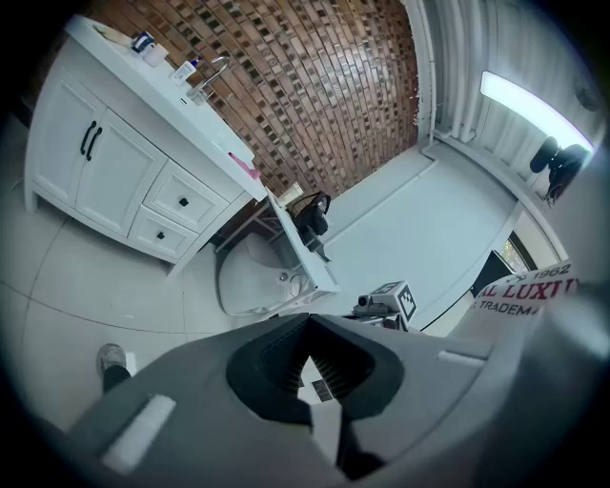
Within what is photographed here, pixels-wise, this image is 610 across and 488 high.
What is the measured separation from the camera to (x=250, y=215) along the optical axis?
1213 mm

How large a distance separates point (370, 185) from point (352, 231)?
691 mm

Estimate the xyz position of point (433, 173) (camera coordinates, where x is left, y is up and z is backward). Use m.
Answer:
(-1.624, 0.867, -1.397)

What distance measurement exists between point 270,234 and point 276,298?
2.748 feet

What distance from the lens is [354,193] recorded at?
5.491 feet

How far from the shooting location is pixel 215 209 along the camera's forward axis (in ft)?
1.878

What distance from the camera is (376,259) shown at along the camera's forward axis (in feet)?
4.192

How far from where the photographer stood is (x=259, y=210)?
118.4cm

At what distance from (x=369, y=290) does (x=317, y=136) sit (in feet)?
4.642

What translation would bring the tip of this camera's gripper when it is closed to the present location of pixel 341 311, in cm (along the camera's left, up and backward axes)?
(-30.2, -57.4, -108.2)

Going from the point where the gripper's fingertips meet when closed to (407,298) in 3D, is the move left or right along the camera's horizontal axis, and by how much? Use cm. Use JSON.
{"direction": "right", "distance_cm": 20.9}

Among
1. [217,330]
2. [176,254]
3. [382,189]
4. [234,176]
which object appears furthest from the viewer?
[382,189]

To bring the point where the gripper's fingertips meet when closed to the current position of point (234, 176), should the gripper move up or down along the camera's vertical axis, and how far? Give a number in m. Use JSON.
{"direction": "up", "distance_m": 0.303}

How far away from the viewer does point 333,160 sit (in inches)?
51.82

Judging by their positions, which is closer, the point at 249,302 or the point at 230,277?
the point at 249,302

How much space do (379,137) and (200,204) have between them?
1837 mm

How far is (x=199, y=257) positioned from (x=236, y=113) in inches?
41.62

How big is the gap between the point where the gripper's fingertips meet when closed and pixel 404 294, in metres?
0.260

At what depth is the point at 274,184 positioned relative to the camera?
1.217 meters

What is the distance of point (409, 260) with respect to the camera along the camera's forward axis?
1.167 m

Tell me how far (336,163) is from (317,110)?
1.878 ft

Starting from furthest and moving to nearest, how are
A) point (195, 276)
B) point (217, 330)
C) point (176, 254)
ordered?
1. point (195, 276)
2. point (217, 330)
3. point (176, 254)

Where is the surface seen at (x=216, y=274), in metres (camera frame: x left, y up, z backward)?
(0.722, -0.264, -1.027)

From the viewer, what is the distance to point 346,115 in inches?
39.64

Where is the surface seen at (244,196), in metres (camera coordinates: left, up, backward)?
(0.278, 0.197, -0.595)

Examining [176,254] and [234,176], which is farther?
[176,254]

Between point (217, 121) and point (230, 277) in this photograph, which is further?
point (230, 277)
